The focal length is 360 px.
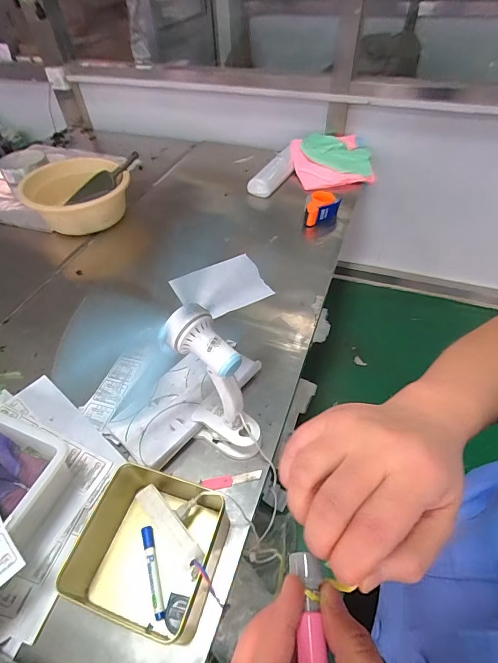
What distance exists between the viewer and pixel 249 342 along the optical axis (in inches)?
35.03

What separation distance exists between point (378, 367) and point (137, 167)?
4.859ft

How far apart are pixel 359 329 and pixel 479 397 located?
58.79 inches

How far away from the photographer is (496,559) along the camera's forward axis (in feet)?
0.726

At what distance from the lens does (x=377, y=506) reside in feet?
0.556

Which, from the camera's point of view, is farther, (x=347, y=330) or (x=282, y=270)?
(x=347, y=330)

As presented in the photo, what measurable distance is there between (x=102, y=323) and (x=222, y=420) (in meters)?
0.534

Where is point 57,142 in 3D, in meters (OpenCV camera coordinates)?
(-1.054, -1.041, 1.960)

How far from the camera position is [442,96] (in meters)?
1.305

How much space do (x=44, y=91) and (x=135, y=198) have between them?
1.347 metres

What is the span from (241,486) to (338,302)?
1305 mm

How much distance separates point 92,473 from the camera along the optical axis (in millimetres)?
676

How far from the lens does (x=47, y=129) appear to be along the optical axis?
2.254m

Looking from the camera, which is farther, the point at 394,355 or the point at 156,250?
the point at 394,355

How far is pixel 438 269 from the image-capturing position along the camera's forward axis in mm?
1826

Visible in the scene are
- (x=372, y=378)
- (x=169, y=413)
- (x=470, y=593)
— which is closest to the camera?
(x=470, y=593)

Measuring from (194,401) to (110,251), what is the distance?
84.2 centimetres

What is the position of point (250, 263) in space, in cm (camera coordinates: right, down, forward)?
(0.5, -21.1, 110.4)

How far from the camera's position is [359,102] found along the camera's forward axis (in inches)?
57.12

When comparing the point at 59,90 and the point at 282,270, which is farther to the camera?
the point at 59,90

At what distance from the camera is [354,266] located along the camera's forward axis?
196.5 cm

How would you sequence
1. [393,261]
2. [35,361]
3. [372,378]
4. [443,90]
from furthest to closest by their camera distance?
[393,261], [372,378], [443,90], [35,361]

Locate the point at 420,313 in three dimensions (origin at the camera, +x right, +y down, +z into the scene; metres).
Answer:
(0.890, -0.096, 1.850)
